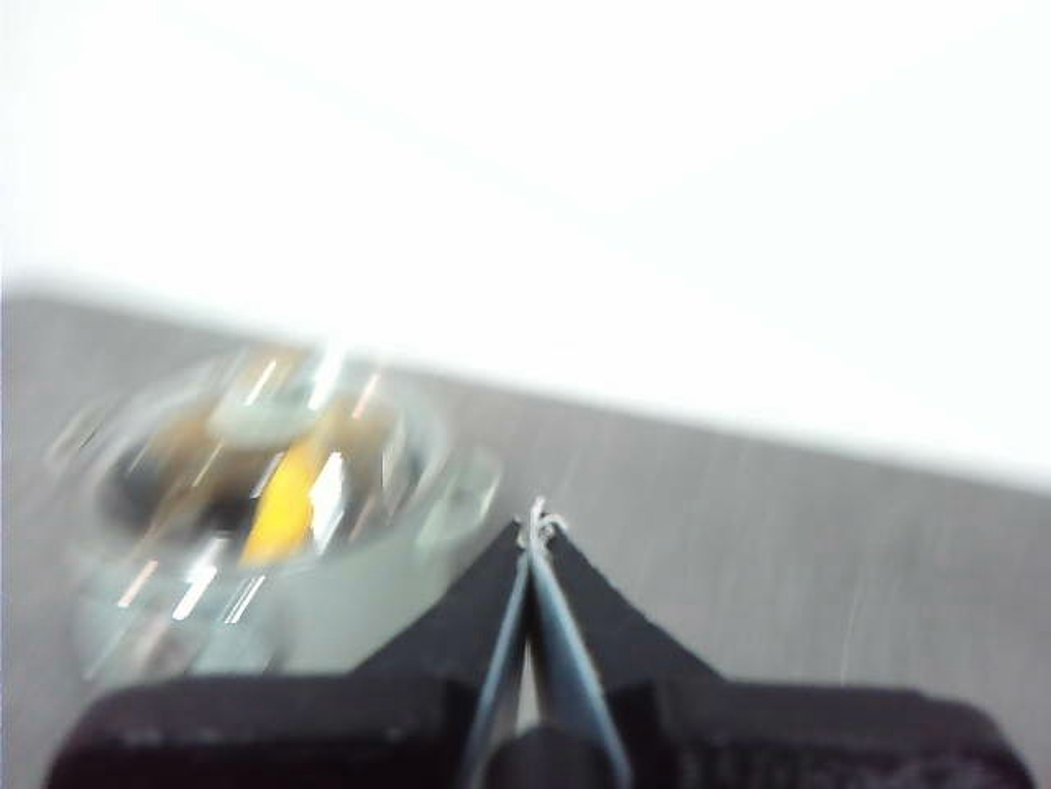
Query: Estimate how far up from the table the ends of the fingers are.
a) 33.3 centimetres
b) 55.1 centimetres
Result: a
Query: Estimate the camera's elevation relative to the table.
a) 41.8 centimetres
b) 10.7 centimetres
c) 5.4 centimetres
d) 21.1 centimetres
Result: a
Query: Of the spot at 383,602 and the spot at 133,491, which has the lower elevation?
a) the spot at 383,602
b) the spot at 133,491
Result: a
